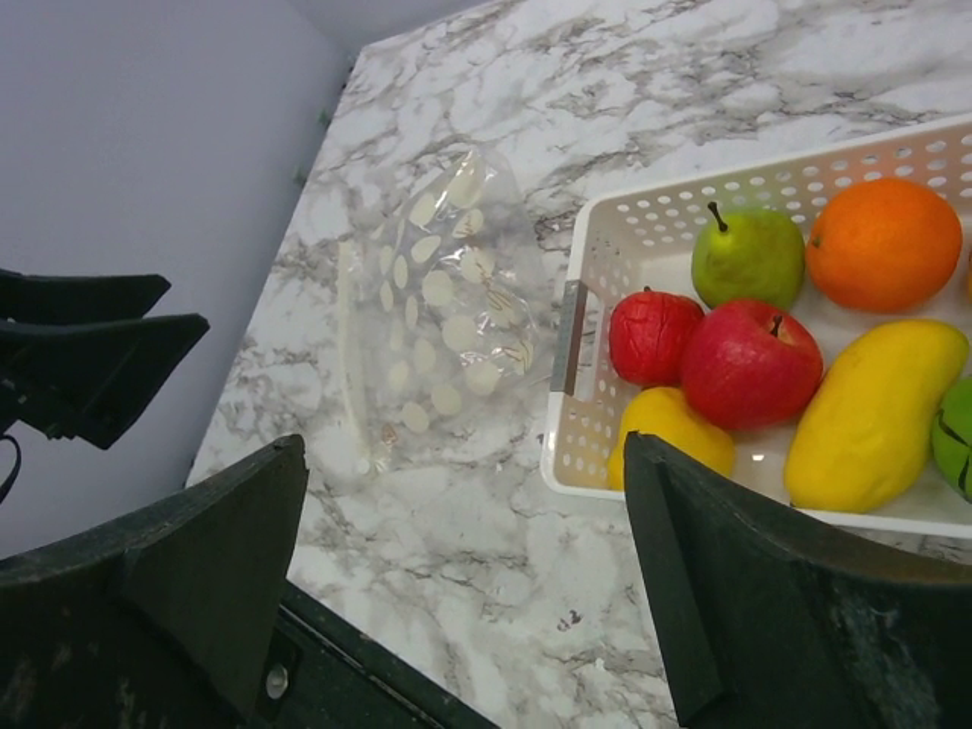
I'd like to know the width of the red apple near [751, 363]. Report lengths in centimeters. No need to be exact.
I'd say 7 centimeters.
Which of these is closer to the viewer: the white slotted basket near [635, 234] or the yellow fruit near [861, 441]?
The yellow fruit is the nearer one.
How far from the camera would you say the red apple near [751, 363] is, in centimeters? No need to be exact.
It's about 32 centimeters away.
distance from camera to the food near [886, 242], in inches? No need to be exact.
The depth is 12 inches.
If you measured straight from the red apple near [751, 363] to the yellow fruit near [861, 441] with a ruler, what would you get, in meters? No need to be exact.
Around 0.07 meters.
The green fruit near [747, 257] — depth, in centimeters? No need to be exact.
Somewhere near 34 centimeters.
